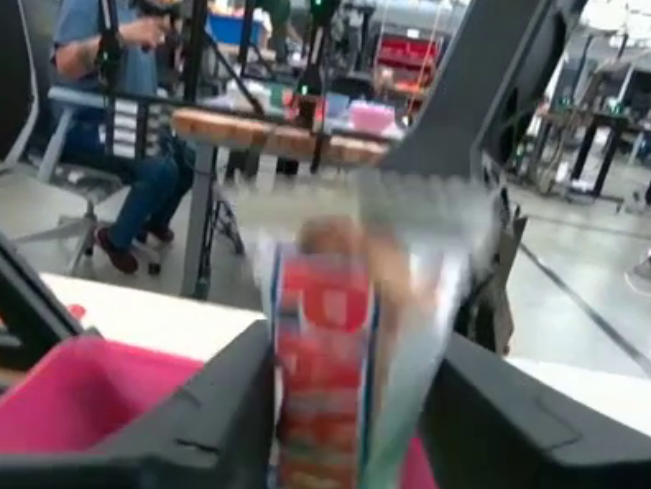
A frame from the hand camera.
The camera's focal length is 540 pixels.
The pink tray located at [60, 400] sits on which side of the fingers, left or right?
Left.
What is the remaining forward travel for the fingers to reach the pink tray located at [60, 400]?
About 11.0 cm.
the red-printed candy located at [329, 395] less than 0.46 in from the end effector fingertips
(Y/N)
N.
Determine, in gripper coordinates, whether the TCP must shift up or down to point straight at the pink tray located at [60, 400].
Down.
